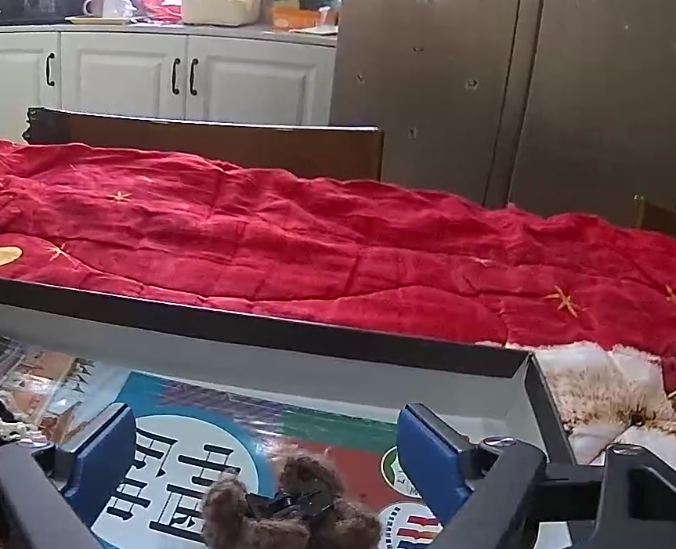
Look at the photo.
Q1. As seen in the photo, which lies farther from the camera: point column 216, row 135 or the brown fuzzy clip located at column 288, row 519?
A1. Point column 216, row 135

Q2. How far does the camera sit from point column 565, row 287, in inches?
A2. ~16in

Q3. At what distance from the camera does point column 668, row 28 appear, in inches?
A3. ~44in

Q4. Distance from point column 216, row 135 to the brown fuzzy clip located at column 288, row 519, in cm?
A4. ~60cm

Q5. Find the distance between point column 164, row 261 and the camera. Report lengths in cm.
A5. ~37cm

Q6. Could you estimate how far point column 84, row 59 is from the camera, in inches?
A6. ~65in

